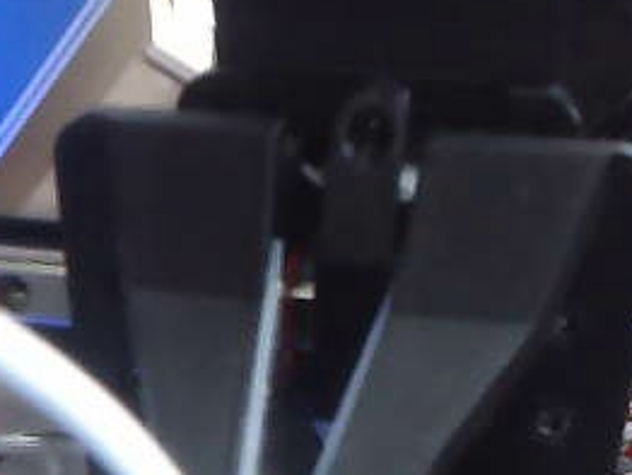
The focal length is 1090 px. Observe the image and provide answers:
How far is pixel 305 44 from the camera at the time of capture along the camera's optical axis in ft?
0.543

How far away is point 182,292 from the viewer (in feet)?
0.443

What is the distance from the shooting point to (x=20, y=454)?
5.555ft

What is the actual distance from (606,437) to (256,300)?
1.98 inches

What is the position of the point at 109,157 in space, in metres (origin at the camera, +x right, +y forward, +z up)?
(-0.026, 0.140, 0.010)

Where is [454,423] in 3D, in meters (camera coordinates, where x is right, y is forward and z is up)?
(0.016, 0.121, -0.021)

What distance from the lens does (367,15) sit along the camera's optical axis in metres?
0.162

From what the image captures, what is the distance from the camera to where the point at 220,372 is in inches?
5.10

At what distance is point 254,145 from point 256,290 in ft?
0.062

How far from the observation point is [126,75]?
57.83 inches

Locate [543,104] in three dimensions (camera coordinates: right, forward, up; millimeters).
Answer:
(33, 159, 19)

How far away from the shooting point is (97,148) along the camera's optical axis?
13.6 cm

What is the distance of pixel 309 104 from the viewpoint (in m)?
0.164

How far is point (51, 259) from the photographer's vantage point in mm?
156
